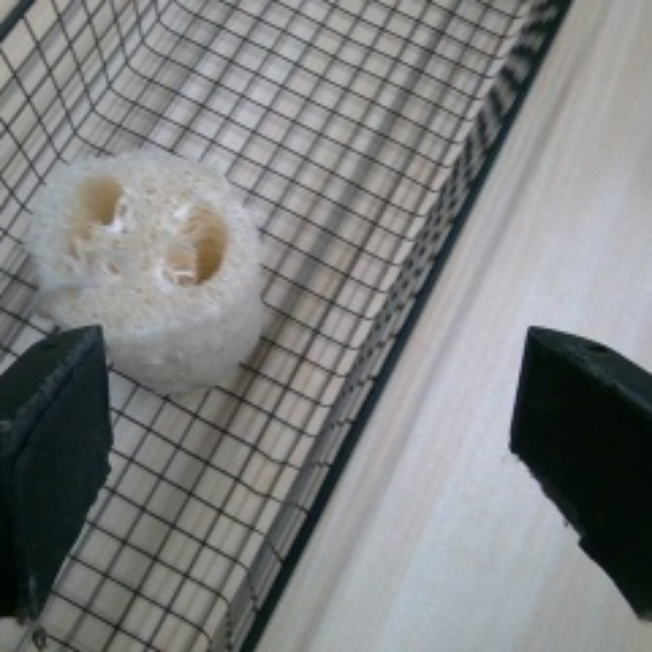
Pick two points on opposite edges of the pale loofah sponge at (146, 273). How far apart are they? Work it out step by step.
Actual size ≈ 5.7 cm
Edges: (38, 278), (260, 268)
Size in pixels = √((260 - 38)² + (278 - 268)²) = 222 px
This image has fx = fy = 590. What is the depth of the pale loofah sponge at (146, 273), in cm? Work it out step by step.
Distance from the camera = focal length · actual size / size in pixels = 590 · 5.7 / 222 = 15.1 cm
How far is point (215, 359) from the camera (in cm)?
17.9
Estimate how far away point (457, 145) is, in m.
0.262
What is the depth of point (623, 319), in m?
0.247
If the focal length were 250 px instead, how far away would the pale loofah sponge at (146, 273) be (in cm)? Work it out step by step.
Distance from the camera = focal length · actual size / size in pixels = 250 · 5.7 / 222 = 6.4 cm
